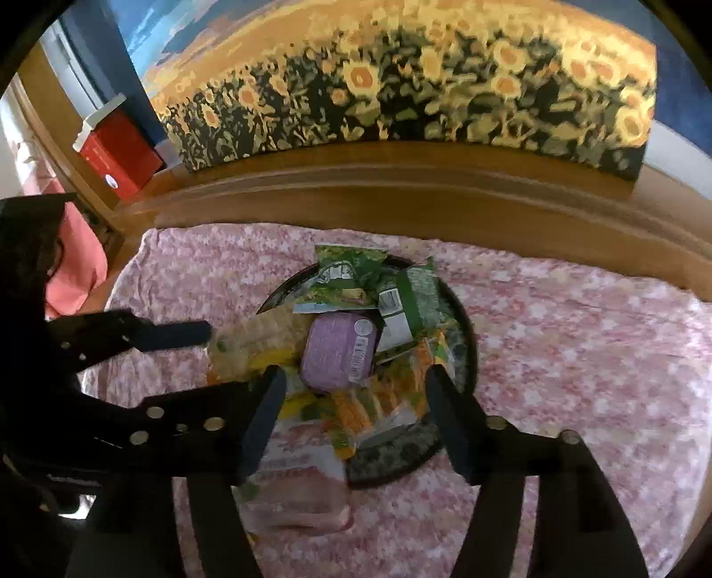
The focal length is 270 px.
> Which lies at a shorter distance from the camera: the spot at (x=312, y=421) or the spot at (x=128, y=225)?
The spot at (x=312, y=421).
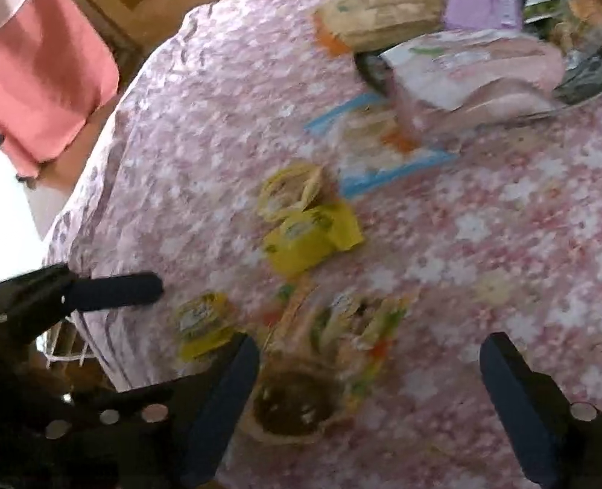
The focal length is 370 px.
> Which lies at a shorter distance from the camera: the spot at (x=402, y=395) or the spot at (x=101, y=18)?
The spot at (x=402, y=395).
